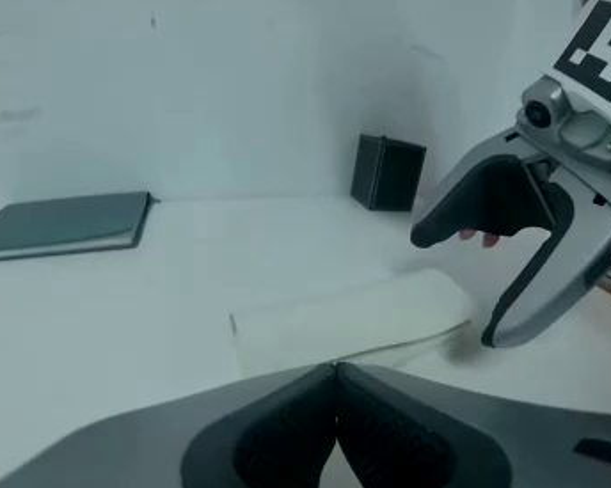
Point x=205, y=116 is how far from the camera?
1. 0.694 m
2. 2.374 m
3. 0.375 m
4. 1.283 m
3
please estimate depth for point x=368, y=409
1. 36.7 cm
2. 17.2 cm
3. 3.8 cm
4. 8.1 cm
4
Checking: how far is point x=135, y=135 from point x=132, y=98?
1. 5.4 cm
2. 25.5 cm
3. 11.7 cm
1
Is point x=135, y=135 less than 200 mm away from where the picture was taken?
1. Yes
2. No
2
